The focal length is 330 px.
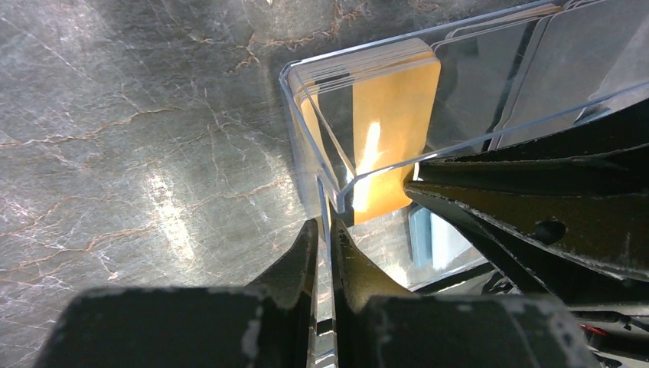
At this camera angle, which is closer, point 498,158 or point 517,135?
point 498,158

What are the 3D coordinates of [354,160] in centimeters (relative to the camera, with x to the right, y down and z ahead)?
(1.0, -1.0, 13.9)

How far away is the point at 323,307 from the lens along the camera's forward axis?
0.11 m

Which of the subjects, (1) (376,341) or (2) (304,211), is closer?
(1) (376,341)

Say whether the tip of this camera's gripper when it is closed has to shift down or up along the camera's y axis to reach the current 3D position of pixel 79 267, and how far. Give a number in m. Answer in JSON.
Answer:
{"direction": "down", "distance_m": 0.020}

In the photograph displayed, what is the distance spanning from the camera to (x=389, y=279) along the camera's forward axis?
0.275 feet

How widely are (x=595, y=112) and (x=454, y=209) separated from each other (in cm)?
15.6

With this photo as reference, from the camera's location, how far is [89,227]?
14.0cm

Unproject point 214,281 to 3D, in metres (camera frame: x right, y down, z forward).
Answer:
(-0.071, 0.059, 0.204)

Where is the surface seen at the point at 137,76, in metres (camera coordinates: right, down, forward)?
(-0.061, -0.035, 0.105)

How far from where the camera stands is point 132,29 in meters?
0.10

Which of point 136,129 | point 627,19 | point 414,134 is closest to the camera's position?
point 136,129

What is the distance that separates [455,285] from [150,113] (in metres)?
0.37

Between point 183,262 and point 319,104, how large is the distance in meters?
0.12

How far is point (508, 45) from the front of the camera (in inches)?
5.93

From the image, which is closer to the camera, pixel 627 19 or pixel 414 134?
pixel 414 134

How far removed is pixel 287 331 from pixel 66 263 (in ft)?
0.51

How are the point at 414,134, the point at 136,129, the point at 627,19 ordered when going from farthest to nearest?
1. the point at 627,19
2. the point at 414,134
3. the point at 136,129

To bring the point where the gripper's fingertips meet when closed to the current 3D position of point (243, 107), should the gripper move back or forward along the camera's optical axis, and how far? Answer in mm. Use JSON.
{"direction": "back", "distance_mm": 22}

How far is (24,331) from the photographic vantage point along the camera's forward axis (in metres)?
0.17

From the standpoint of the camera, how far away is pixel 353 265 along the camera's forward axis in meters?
0.09

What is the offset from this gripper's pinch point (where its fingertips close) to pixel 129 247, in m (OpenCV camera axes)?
(-0.093, 0.011, 0.007)

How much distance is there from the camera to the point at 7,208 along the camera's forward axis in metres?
0.12

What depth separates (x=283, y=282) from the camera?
0.08 m

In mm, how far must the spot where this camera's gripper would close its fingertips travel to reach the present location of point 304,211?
40

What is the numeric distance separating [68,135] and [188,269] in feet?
0.33
